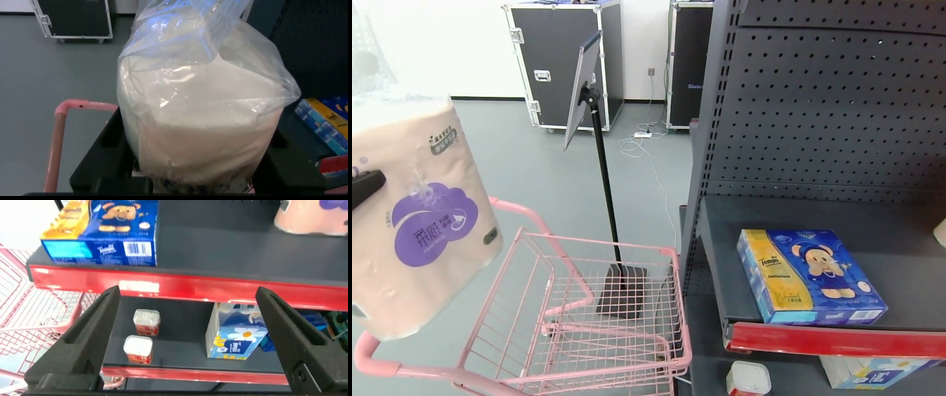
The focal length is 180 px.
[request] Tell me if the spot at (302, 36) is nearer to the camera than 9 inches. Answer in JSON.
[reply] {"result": false}
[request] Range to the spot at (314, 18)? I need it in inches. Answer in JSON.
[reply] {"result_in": 18.7}
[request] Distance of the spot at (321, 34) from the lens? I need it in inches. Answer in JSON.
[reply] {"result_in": 19.7}
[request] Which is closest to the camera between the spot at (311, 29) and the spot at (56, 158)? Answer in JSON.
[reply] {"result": "spot at (56, 158)"}
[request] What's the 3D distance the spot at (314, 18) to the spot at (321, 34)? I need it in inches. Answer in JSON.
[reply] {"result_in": 2.3}
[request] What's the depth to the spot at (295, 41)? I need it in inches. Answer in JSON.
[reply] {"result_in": 20.0}
